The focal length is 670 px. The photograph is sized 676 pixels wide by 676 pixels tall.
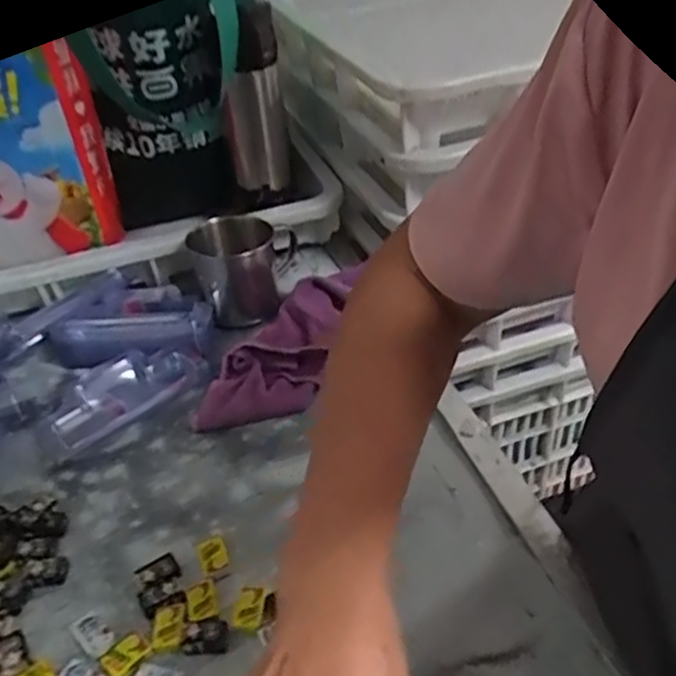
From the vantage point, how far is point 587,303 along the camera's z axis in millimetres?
309

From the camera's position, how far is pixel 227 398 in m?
0.540

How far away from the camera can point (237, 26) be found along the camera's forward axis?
1.818 feet

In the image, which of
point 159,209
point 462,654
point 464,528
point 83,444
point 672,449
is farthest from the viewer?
point 159,209

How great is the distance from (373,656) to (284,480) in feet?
0.746

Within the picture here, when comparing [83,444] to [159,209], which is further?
[159,209]

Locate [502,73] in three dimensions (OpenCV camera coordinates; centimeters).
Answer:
(14.0, -22.5, 56.9)

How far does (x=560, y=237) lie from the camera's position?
0.315 meters

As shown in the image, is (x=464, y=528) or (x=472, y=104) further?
(x=472, y=104)

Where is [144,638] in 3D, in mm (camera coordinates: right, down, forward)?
(-114, 176, 389)

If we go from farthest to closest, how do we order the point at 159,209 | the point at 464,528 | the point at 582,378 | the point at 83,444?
1. the point at 582,378
2. the point at 159,209
3. the point at 83,444
4. the point at 464,528

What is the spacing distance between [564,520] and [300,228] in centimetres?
39.7

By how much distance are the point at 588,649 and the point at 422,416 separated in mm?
162

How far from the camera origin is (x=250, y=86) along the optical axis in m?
0.620

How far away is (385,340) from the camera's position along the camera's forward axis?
14.20 inches

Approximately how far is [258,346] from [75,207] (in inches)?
8.78

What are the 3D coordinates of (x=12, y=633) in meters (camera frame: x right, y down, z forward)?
(-0.197, 0.179, 0.402)

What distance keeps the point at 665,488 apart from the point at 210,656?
267mm

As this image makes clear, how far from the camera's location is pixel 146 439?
52.8cm

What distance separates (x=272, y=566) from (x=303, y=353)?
0.198 meters

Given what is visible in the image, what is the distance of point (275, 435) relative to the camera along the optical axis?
520 mm

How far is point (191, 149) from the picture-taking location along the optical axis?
2.218 ft

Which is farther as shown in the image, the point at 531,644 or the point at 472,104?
the point at 472,104
